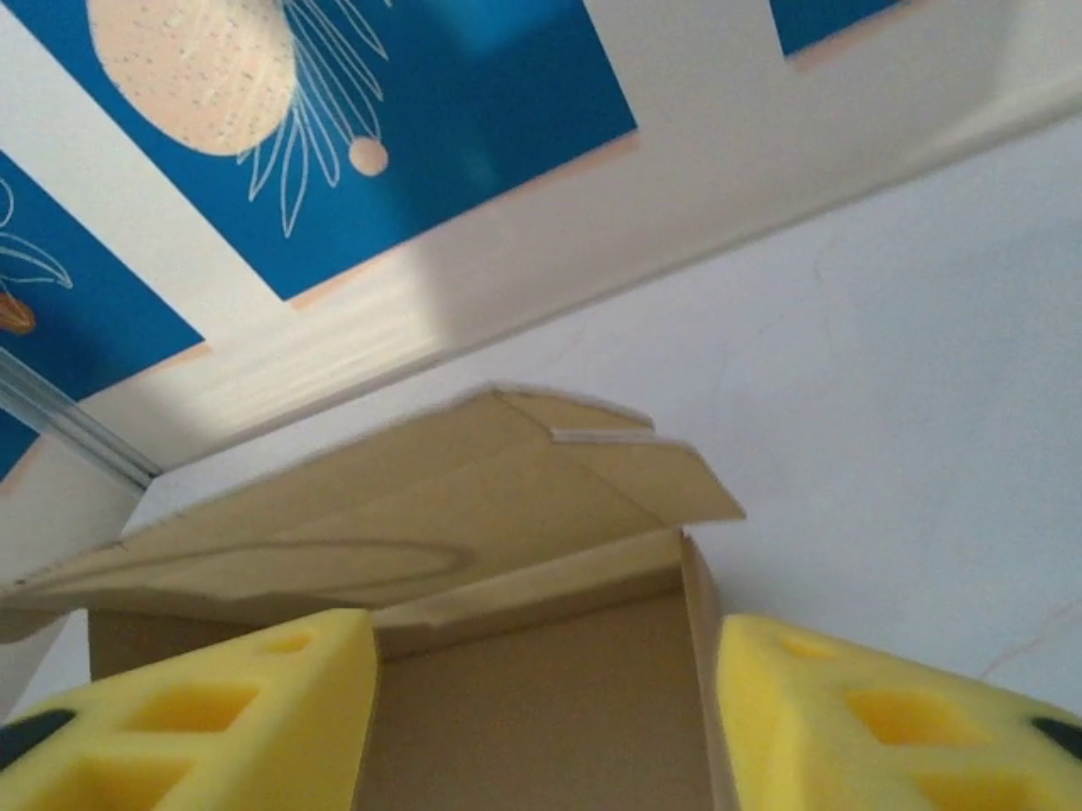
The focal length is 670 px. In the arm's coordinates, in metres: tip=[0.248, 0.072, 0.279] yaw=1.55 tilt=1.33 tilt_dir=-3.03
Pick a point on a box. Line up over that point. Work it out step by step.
Box: pixel (509, 509)
Going straight down, the gripper lands: below the picture
Gap right in the picture ≈ -0.078 m
Gap up in the picture ≈ 0.134 m
Picture right, in the arm's axes = (cos(yaw), sin(yaw)) = (cos(1.55), sin(1.55)) = (0.021, 1.000)
Picture up, in the arm's axes = (-sin(yaw), cos(yaw)) = (-1.000, 0.021)
Move = gap right × picture right + gap up × picture up = -0.078 × (0.021, 1.000) + 0.134 × (-1.000, 0.021) = (-0.136, -0.075) m
Target = tip + move = (0.248, 0.072) + (-0.136, -0.075) = (0.112, -0.003) m
Length of the move = √((-0.136)² + (-0.075)²) = 0.155 m
Lined up to begin with (within 0.02 m)? 0.155 ≥ 0.02, so no
